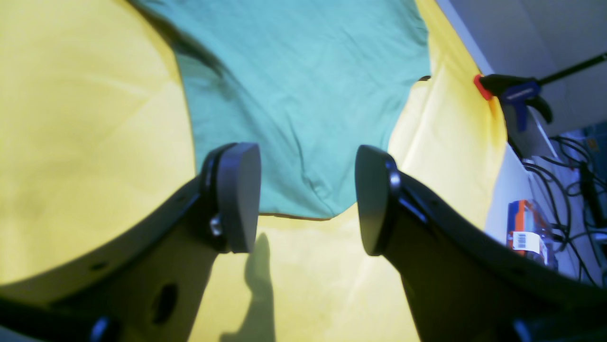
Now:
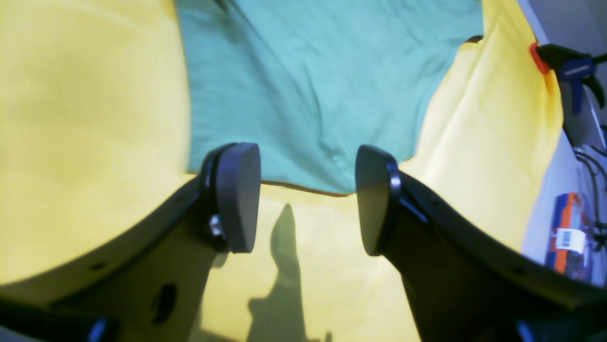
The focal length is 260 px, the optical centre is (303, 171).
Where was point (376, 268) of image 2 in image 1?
[357, 279]
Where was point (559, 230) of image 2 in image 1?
[515, 233]
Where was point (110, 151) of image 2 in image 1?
[133, 199]
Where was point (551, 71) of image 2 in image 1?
[494, 97]
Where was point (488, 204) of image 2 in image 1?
hidden
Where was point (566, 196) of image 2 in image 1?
[517, 203]
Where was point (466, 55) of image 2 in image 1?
[418, 92]
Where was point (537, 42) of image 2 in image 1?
[480, 74]
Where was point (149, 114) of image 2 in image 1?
[163, 166]
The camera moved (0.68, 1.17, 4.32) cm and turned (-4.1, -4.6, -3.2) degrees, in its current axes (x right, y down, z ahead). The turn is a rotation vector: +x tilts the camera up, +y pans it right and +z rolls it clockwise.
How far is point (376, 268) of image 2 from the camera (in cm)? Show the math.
Match in image 1: (357, 279)
Lens distortion: small
Without the rotation = (357, 279) rotated by (4.1, 4.6, 3.2) degrees = (372, 263)
Shift in y = 263 - 268 = -5 px, too small to triangulate
Depth ≈ 23.5 cm
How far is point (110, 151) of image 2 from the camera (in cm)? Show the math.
Match in image 1: (133, 199)
Lens distortion: small
Without the rotation = (133, 199) rotated by (4.1, 4.6, 3.2) degrees = (161, 171)
Shift in x = 161 - 110 = 51 px
Pixels from centre = 161 - 303 = -142 px
Depth = (focal length * move right - pixels from centre * move ahead) / shift = (260 * 0.68 - (-142) * 4.32) / 51 = (176.8 - (-613.44)) / 51 = 790.24 / 51 = 15.5 cm
